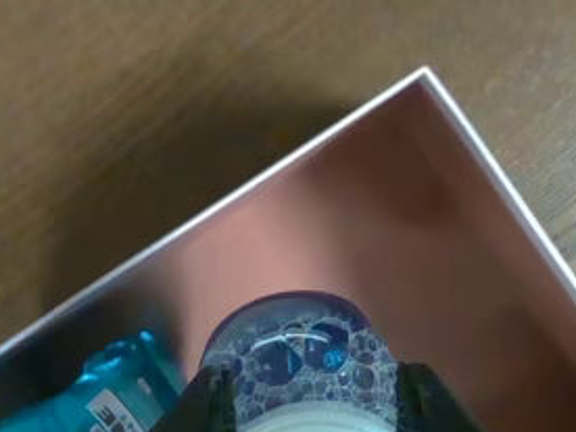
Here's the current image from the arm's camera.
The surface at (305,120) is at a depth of 30.6 cm.
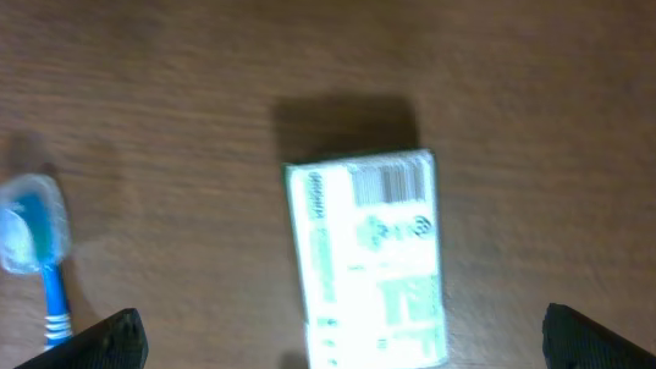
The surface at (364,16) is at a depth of 15.9 cm.
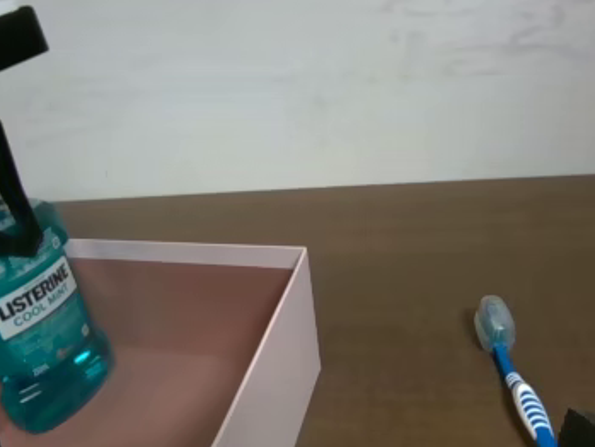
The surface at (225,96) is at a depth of 60.6 cm.
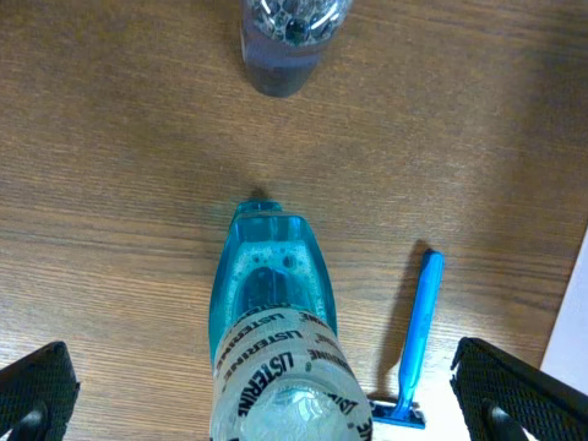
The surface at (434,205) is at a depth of 25.7 cm.
